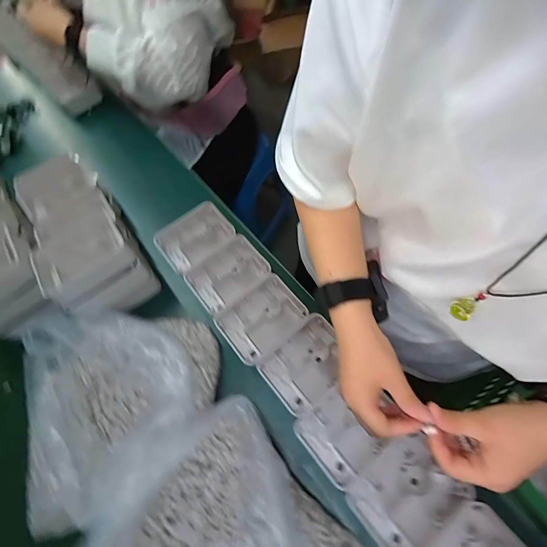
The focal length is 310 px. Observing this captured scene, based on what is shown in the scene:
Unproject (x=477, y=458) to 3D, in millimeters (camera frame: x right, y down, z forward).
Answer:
(175, 158, 266)

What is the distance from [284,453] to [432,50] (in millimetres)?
472

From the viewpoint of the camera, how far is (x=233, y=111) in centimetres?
84.9

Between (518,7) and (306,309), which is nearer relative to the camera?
(518,7)

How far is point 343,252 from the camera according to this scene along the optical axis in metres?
0.304

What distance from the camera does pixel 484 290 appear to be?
0.238 m

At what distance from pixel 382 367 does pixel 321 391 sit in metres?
0.186

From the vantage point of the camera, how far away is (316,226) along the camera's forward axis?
30.8 centimetres

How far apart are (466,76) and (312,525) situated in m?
0.438

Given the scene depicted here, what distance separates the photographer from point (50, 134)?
0.778 meters

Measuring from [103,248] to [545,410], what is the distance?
537 millimetres

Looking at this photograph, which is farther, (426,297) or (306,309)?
(306,309)

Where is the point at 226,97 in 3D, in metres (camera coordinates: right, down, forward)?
(-0.125, -0.469, 0.823)

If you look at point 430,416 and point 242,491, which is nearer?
point 430,416

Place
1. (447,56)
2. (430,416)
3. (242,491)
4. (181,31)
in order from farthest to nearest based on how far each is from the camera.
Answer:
(181,31) → (242,491) → (430,416) → (447,56)

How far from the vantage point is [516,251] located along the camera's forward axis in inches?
7.67

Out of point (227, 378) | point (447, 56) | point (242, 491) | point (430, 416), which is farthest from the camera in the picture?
point (227, 378)

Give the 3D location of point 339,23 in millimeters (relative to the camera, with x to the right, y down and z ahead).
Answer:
(40, -150, 186)

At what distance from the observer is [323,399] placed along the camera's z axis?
0.435 meters

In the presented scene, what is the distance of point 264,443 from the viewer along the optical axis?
388 millimetres

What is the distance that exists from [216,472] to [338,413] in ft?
0.588

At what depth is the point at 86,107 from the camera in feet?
2.558

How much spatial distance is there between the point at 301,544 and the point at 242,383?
21.5cm
